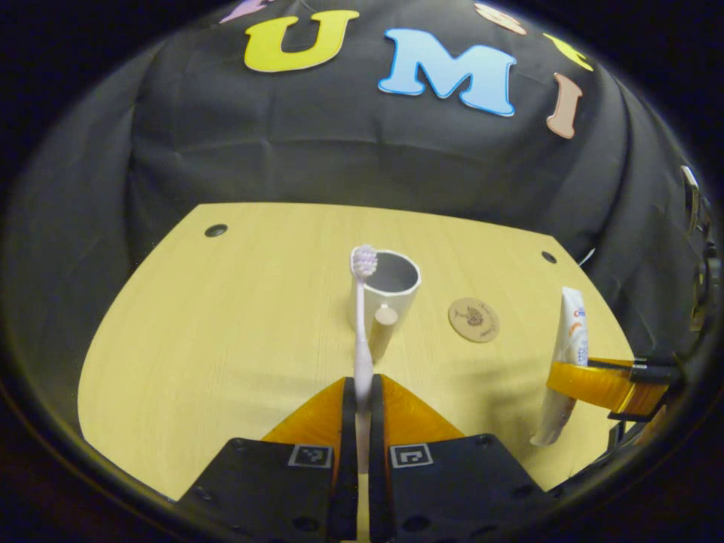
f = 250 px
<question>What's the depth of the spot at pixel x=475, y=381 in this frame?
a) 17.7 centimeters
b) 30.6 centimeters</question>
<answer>b</answer>
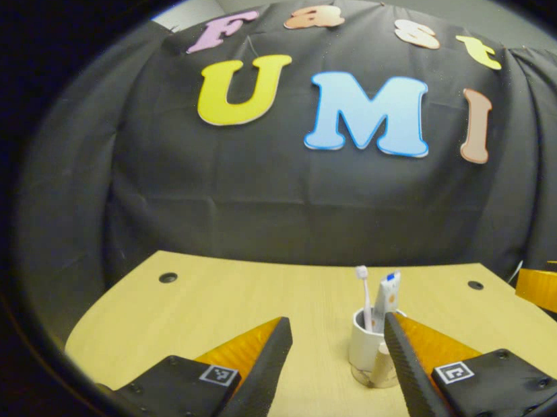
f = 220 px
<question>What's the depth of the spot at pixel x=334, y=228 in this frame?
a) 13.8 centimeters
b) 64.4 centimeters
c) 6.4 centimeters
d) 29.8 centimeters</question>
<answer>b</answer>
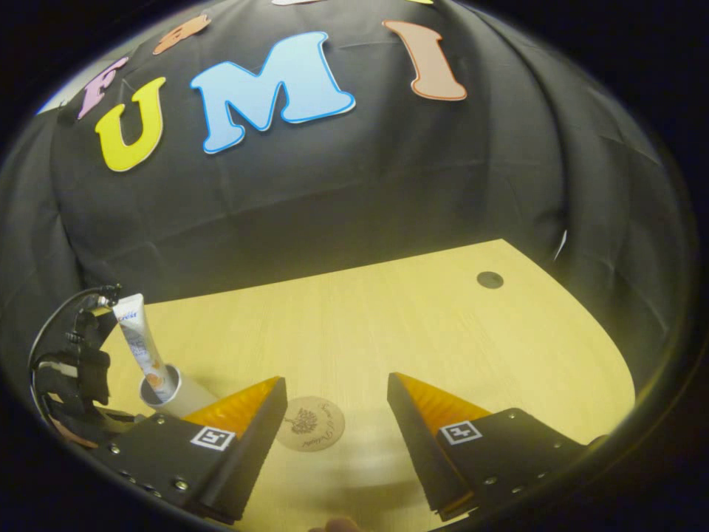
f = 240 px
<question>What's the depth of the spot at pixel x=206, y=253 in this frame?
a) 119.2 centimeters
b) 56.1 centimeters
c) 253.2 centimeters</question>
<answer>b</answer>
